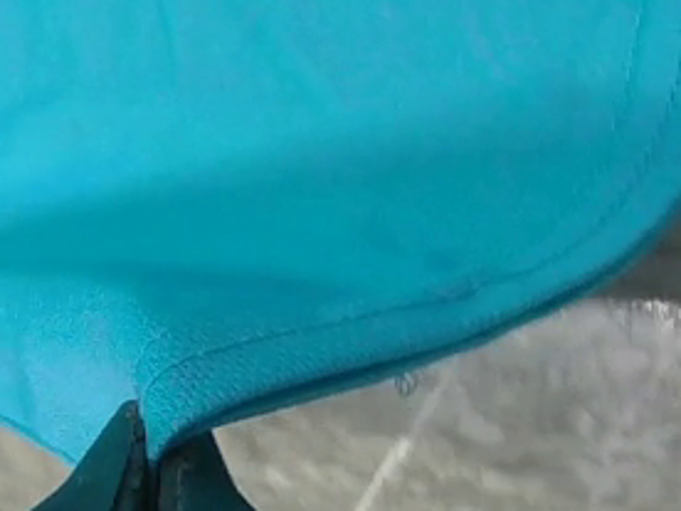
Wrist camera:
Please tell me whether the surface at (206, 218) or the bottom hem near (376, 346) is farther from the camera.
That's the surface at (206, 218).
Find the depth of the surface at (134, 114). (in inches) Round it.
About 10 inches.
How far away does the surface at (413, 223) sit from the point where this was shot (inches)? Round it.
Somewhere near 8 inches.
Need the farther of the surface at (484, 161) and the surface at (334, 415) from the camera.
The surface at (334, 415), it's more distant.
What distance separates the surface at (413, 223) from the surface at (334, 415) (inches)? Round it.
Roughly 2 inches.
Is the surface at (265, 40) less than 20 inches away from where the picture was taken? Reply YES or NO.
YES.
Depth estimate for the surface at (262, 201), please. (in inches) Round it.
Close to 9 inches.
